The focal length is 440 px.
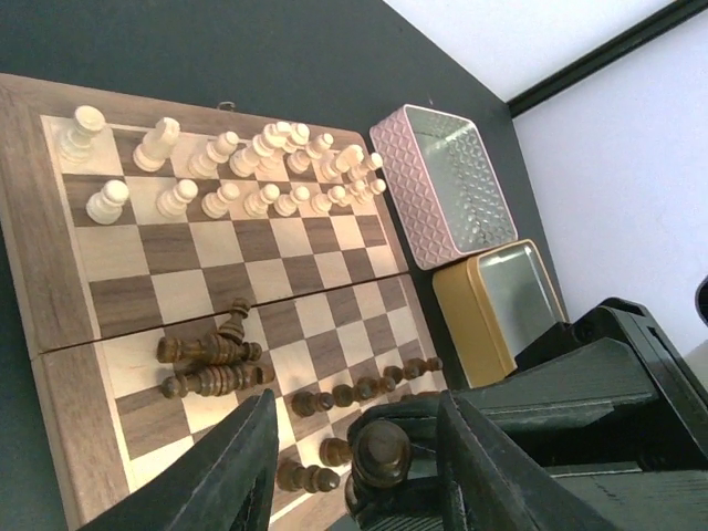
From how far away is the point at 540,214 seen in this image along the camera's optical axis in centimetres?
85.5

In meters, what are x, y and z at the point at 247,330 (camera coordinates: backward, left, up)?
(-0.267, 0.067, -0.038)

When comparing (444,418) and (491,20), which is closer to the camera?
(444,418)

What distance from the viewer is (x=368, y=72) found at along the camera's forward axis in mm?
521

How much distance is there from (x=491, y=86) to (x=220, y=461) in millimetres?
948

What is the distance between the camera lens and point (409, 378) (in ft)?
1.083

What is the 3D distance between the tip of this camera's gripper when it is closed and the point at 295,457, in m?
0.190

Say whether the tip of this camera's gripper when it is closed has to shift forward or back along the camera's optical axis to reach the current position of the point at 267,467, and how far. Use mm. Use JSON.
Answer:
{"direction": "back", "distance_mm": 28}

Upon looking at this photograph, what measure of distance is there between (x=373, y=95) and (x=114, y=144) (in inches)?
13.25

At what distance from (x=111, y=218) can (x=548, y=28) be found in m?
0.799

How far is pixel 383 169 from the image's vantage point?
47.3 centimetres

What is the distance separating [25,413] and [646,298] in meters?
0.813

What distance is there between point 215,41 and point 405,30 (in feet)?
1.240

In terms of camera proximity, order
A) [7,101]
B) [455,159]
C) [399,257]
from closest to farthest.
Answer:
[7,101] < [399,257] < [455,159]

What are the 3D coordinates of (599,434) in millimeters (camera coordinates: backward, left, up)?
(-125, -70, -48)

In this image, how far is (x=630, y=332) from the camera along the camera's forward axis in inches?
5.09

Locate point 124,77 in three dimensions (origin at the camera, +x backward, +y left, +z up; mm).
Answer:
(-288, 155, 128)

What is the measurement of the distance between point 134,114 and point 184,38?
11.5 cm

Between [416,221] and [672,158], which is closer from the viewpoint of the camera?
[416,221]

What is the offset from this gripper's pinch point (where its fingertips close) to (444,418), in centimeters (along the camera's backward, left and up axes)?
(1.6, -1.6, 0.5)

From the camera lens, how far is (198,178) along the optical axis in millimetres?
277

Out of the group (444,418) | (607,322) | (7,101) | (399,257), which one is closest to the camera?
(444,418)

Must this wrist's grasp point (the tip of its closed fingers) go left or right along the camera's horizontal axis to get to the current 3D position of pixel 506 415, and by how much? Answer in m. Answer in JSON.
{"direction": "right", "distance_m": 0.036}

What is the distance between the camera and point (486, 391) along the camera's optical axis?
0.108m

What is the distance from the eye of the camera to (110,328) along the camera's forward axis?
213 mm

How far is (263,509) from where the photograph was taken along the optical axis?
66 mm

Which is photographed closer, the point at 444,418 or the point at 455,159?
the point at 444,418
